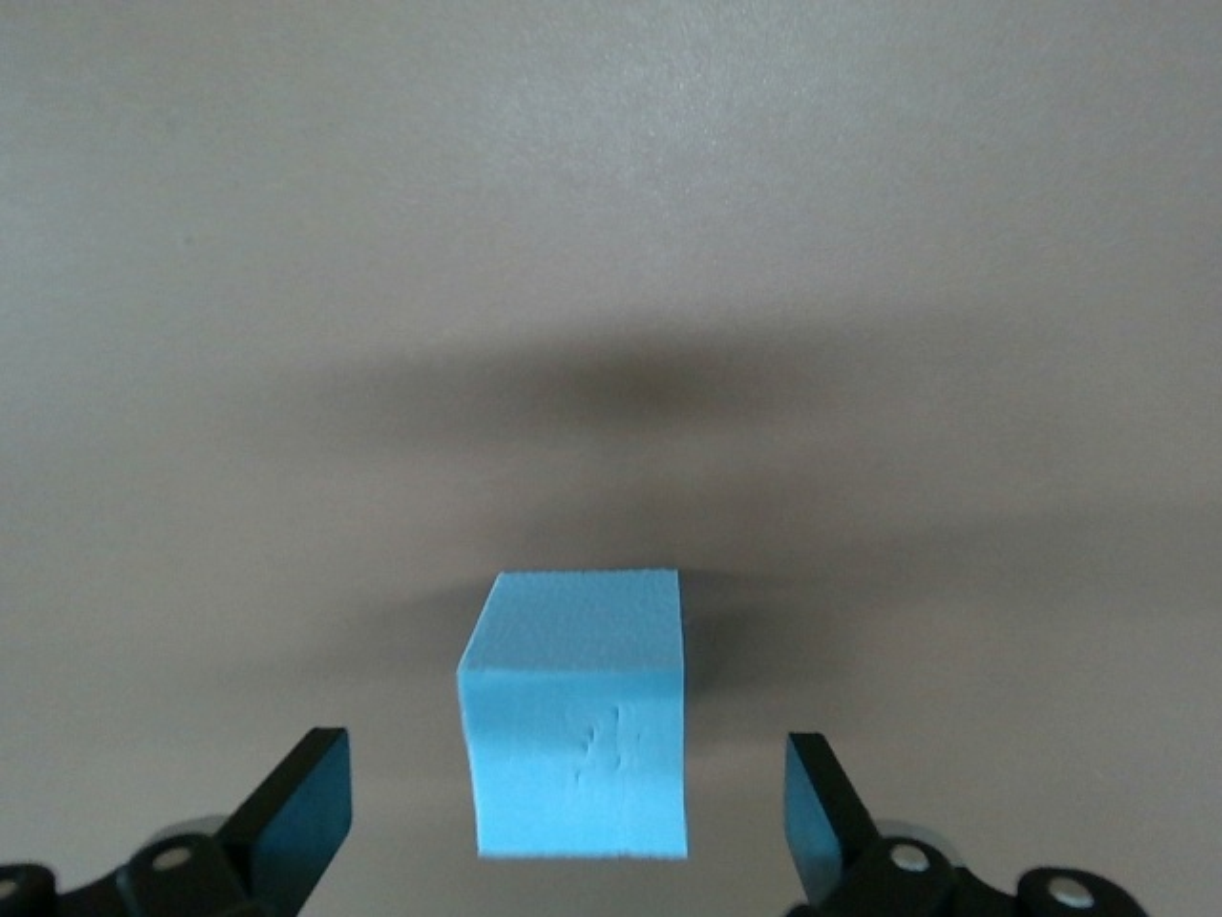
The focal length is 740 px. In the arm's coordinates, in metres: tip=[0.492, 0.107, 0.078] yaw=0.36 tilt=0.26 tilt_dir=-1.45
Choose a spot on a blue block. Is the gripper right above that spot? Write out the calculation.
Blue block: at (569, 669)
Spot straight below the gripper: (585, 658)
Gap right in the image ≈ -0.003 m
Gap up in the image ≈ 0.000 m
Image right, in the arm's axes = (cos(yaw), sin(yaw)) = (cos(0.36), sin(0.36)) = (0.936, 0.352)
Image up, in the arm's axes = (-sin(yaw), cos(yaw)) = (-0.352, 0.936)
Move = gap right × image right + gap up × image up = -0.003 × (0.936, 0.352) + 0.000 × (-0.352, 0.936) = (-0.003, -0.001) m
New position = tip + move = (0.492, 0.107) + (-0.003, -0.001) = (0.489, 0.106) m
Distance to move = √((-0.003)² + (-0.001)²) = 0.003 m
Lined up (within 0.02 m)? 0.003 < 0.02, so yes
